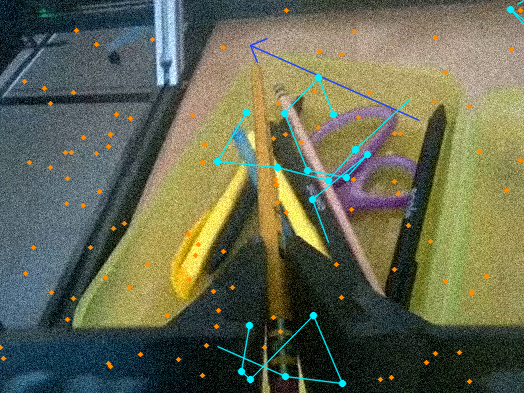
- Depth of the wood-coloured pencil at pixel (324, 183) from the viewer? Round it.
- 17 cm.
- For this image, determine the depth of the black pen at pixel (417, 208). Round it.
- 18 cm.
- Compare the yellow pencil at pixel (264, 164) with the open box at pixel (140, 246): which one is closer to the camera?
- The yellow pencil.
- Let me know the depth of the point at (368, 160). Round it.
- 21 cm.
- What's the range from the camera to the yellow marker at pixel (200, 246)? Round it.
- 18 cm.
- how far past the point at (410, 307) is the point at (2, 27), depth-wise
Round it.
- 23 cm.
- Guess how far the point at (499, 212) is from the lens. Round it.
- 19 cm.
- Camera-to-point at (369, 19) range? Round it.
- 31 cm.
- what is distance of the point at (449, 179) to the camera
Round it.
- 19 cm.
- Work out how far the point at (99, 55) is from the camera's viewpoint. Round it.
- 187 cm.
